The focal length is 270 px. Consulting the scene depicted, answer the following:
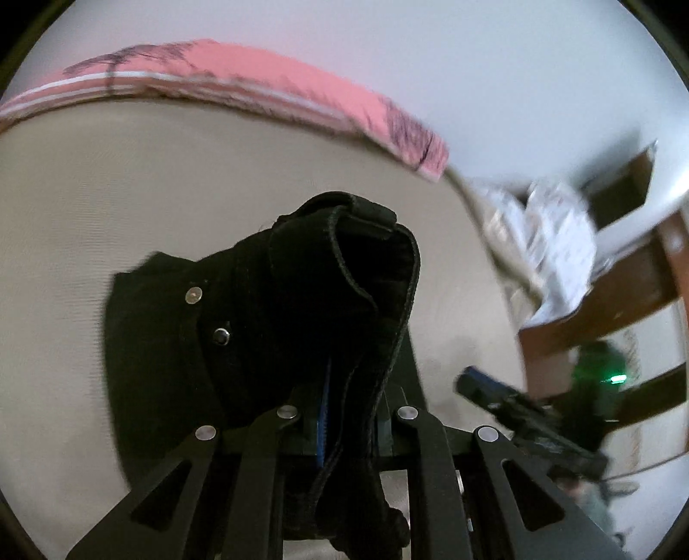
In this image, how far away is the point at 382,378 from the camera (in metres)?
0.085

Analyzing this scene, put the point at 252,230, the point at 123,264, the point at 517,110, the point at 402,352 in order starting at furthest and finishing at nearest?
the point at 517,110 → the point at 402,352 → the point at 252,230 → the point at 123,264

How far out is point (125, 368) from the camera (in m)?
0.129

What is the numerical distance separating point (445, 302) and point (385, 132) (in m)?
0.312

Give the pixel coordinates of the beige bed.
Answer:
[128, 181]

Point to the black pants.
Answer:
(241, 327)

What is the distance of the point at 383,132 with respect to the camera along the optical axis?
0.404 meters

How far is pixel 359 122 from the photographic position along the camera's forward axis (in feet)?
1.217

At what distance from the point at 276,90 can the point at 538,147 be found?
90.1 centimetres

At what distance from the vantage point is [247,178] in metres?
0.284

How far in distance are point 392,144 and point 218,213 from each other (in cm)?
34.4

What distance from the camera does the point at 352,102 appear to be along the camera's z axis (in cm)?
34.8

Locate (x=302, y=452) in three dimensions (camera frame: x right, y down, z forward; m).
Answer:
(-0.012, 0.044, 0.062)

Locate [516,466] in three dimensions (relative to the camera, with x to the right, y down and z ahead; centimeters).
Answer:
(4.6, 4.6, 4.8)

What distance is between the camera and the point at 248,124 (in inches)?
12.27

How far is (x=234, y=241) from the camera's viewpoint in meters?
0.253

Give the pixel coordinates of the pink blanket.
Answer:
(258, 82)

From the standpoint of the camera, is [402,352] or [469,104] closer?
[402,352]

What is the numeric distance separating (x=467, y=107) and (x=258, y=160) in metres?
0.594

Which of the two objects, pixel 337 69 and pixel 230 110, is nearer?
pixel 230 110
